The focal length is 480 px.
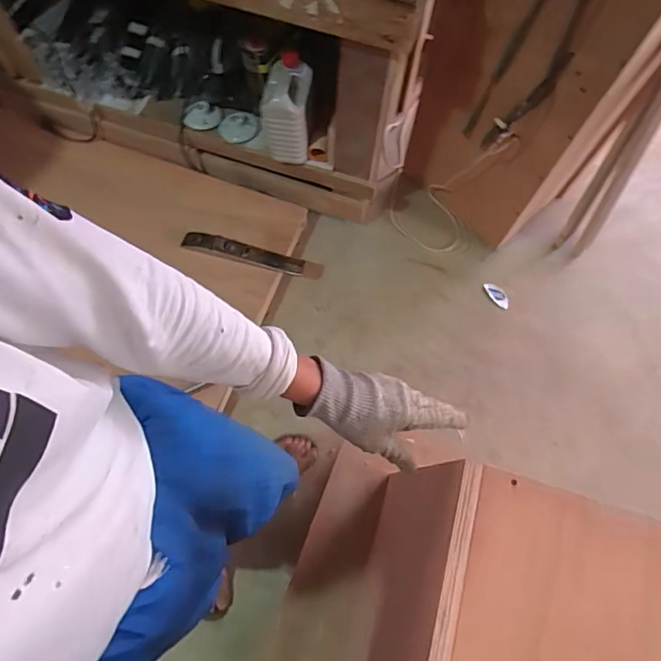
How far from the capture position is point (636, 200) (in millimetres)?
1460

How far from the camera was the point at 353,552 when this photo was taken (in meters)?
1.119

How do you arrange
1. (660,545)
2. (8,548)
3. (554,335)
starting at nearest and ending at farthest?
(8,548), (660,545), (554,335)

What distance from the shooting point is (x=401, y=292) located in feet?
4.709

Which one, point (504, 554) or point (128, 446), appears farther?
point (504, 554)

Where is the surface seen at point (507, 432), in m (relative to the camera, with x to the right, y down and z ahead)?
(0.480, 0.260, 1.324)

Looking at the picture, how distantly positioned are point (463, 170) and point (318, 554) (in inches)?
39.23

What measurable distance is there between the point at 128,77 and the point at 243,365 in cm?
122.1

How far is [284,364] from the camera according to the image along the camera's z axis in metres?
0.471

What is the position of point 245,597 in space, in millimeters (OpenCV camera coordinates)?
(-195, 606, 1207)

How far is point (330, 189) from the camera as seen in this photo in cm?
136.1

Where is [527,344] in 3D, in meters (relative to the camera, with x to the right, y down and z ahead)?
(0.571, 0.028, 1.385)

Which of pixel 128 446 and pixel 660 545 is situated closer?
pixel 128 446

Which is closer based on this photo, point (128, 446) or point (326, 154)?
point (128, 446)

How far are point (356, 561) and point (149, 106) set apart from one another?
1.304 metres

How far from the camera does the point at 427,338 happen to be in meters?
1.397

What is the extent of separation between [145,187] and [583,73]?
3.913 ft

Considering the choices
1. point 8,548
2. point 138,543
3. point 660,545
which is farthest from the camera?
point 660,545

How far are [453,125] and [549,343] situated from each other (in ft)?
2.234

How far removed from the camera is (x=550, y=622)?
0.498 m

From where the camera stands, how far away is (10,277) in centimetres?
26.7

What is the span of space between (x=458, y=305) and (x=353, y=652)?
0.878 m

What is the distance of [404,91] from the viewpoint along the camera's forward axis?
1.563 metres
